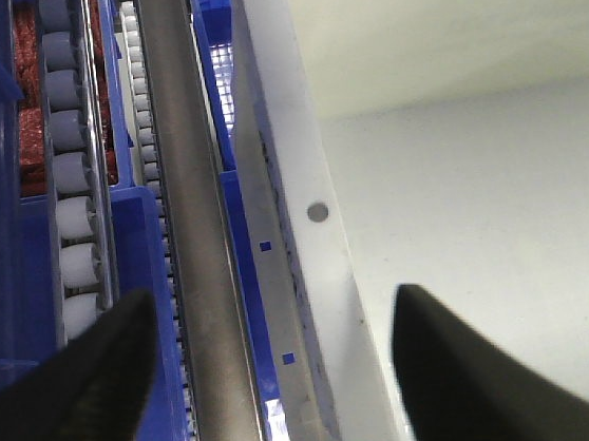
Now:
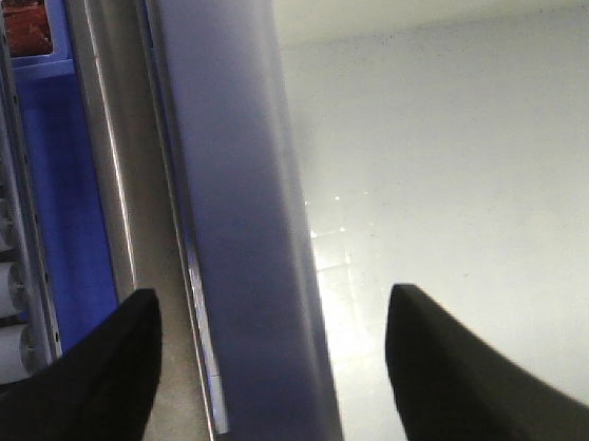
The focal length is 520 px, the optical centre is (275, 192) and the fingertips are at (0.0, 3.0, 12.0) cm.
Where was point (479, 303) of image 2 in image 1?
[484, 316]
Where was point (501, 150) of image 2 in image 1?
[484, 191]
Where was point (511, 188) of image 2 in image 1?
[496, 221]
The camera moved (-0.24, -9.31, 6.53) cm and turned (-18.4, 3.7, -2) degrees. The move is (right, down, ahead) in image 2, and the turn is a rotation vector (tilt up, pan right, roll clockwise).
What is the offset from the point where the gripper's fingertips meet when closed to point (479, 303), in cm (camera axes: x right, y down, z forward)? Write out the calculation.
Match in image 1: (484, 316)
Lens distortion: small
Without the rotation = (484, 316) rotated by (18.4, -3.7, 2) degrees = (440, 152)
Shift in y = 152 − 303 = -151 px
Pixels from centre = 152 − 192 = -40 px
Depth = (focal length × move down − pixels from centre × move ahead) ÷ shift = (520 × (-9.31) − (-40) × 6.53) ÷ (-151) = (-4841.2 − (-261.2)) ÷ (-151) = -4580 ÷ (-151) = 30.3 cm
Right of the camera = (x − centre x) × depth ÷ focal length = (479 − 275) × 30.3 ÷ 520 = 11.9 cm
Down from the camera = (y − centre y) × depth ÷ focal length = (303 − 192) × 30.3 ÷ 520 = 6.5 cm
From the fingertips = (right, down, depth) − fingertips = (11.9, 6.5, 30.3) − (0.0, 3.0, 12.0) = (11.9, 3.5, 18.3) cm
Is that point where the fingertips would close? no
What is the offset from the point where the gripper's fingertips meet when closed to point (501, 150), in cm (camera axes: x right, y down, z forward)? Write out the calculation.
Match in image 1: (484, 191)
Lens distortion: small
Without the rotation = (484, 191) rotated by (18.4, -3.7, 2) degrees = (458, 27)
Shift in y = 27 − 150 = -123 px
Pixels from centre = 27 − 192 = -165 px
Depth = (focal length × move down − pixels from centre × move ahead) ÷ shift = (520 × (-9.31) − (-165) × 6.53) ÷ (-123) = (-4841.2 − (-1077.45)) ÷ (-123) = -3763.75 ÷ (-123) = 30.6 cm
Right of the camera = (x − centre x) × depth ÷ focal length = (501 − 275) × 30.6 ÷ 520 = 13.3 cm
Down from the camera = (y − centre y) × depth ÷ focal length = (150 − 192) × 30.6 ÷ 520 = -2.5 cm
From the fingertips = (right, down, depth) − fingertips = (13.3, -2.5, 30.6) − (0.0, 3.0, 12.0) = (13.3, -5.5, 18.6) cm
Is that point where the fingertips would close? no
